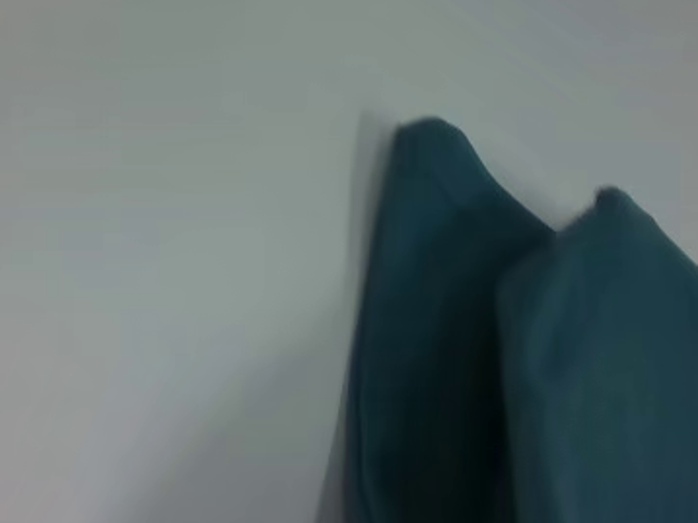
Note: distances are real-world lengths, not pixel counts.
d(point (362, 148), point (325, 417)):
9 cm
point (689, 105)/point (325, 417) farther from lens:
point (689, 105)
camera-to-point (245, 259) distance:
28 cm
point (137, 67) depth (from camera):
29 cm
nearest to cam (point (362, 148)|point (209, 218)):
point (209, 218)
camera-to-point (298, 144) distance:
32 cm
